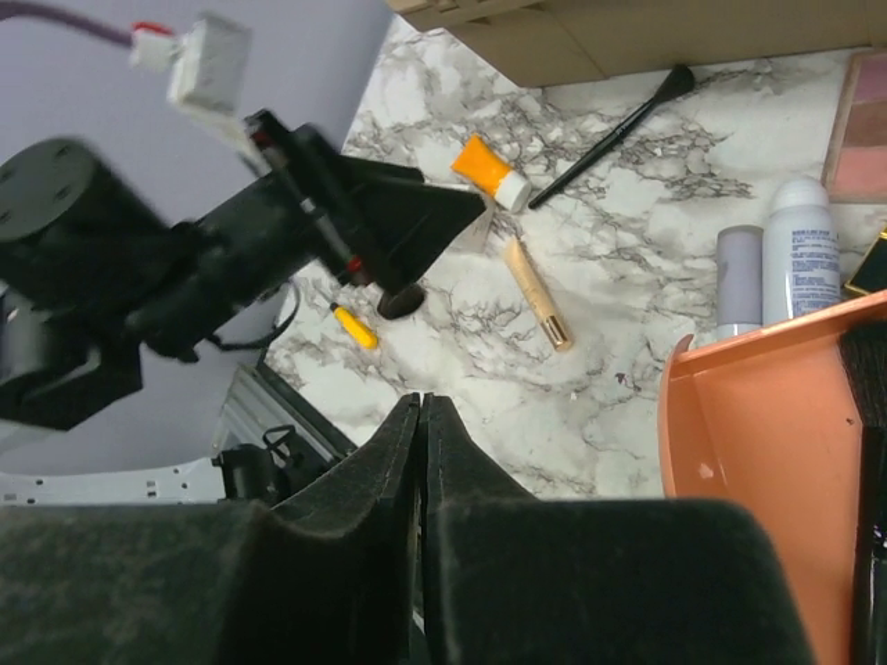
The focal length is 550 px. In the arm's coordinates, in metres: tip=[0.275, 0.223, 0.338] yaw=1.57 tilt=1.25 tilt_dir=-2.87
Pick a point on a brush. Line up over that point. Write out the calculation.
Brush: at (864, 342)
Where the gripper would land: (731, 457)
Gap right in the image ≈ 0.095 m
Gap up in the image ≈ 0.028 m
Image right, in the arm's axes = (cos(yaw), sin(yaw)) = (cos(1.57), sin(1.57)) = (0.001, 1.000)
Image up, in the arm's axes = (-sin(yaw), cos(yaw)) = (-1.000, 0.001)
Move = gap right × image right + gap up × image up = 0.095 × (0.001, 1.000) + 0.028 × (-1.000, 0.001) = (-0.028, 0.095) m
Target = tip + move = (0.275, 0.223) + (-0.028, 0.095) = (0.247, 0.318) m
Distance to move = √((-0.028)² + 0.095²) = 0.099 m
Lined up to begin with (within 0.02 m)? 0.099 ≥ 0.02, so no
